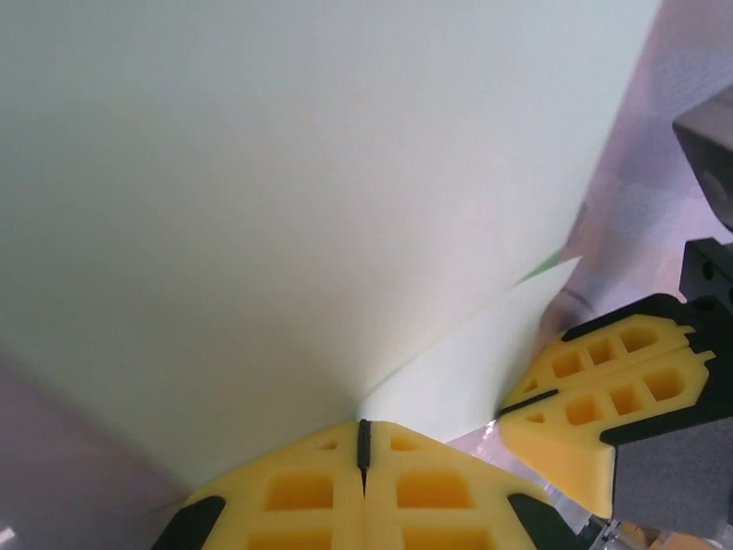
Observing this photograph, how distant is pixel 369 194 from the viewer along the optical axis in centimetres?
6.7

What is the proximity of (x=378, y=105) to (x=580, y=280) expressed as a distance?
0.125 metres

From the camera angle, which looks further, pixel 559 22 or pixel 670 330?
pixel 670 330

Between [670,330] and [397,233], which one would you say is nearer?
[397,233]

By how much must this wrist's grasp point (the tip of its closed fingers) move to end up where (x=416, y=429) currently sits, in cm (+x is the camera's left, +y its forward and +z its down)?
(-1.4, 2.2, 0.4)

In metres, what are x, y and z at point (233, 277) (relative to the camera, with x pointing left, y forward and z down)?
(0.016, 0.057, 0.000)

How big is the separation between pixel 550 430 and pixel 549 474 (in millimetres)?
20

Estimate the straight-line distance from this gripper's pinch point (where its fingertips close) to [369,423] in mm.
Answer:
9

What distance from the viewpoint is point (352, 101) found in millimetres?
57

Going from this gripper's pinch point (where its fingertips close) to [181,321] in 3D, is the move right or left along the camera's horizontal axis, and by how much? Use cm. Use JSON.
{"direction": "left", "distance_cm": 2.2}

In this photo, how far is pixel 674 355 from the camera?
131mm

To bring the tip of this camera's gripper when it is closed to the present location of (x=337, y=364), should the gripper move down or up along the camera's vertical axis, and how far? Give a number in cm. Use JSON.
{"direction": "up", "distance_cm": 2.0}

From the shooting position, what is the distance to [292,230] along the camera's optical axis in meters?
0.060

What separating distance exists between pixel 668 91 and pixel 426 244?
0.112 m

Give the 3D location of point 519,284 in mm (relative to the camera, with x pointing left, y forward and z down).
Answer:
(-43, 122, 2)

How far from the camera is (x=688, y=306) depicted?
142mm

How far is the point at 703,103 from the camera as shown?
0.117 metres

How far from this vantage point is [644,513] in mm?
133

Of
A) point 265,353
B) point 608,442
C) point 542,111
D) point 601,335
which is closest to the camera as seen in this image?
point 265,353

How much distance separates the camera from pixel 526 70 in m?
0.081

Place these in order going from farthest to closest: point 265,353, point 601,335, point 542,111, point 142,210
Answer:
point 601,335 > point 542,111 > point 265,353 > point 142,210

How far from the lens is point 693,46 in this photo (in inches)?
5.35

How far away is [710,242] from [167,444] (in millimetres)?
183

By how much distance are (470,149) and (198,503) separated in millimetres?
70

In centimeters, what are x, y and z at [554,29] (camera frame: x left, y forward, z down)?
(-3.6, 8.2, -4.5)

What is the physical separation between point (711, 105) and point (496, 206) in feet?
0.233

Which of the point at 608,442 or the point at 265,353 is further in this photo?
the point at 608,442
